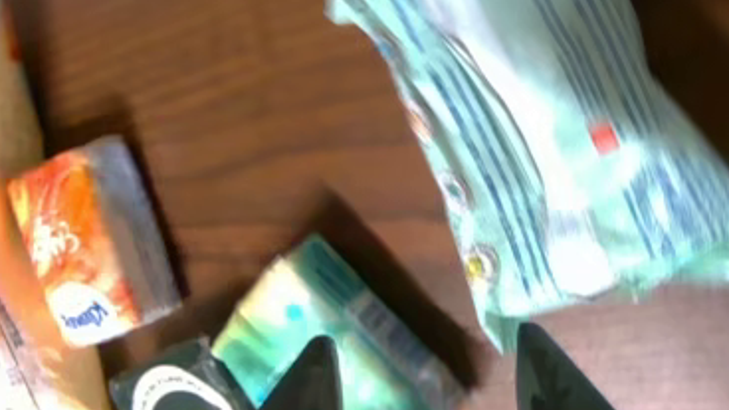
**Question:** How do I get my jaws over to the pale green packet near column 601, row 205? Need all three directions. In cm, please.
**Answer:** right: 4.1 cm, up: 0.3 cm, forward: 5.0 cm

**Question:** If I wanted my jaws lined up with the orange pack near column 82, row 203, how far would I slide sideways? In cm, please.
**Answer:** left: 12.2 cm

**Question:** How far forward, along the gripper's axis, is the orange pack near column 82, row 203 from the tips of the jaws? In cm, please.
**Answer:** ~13.4 cm

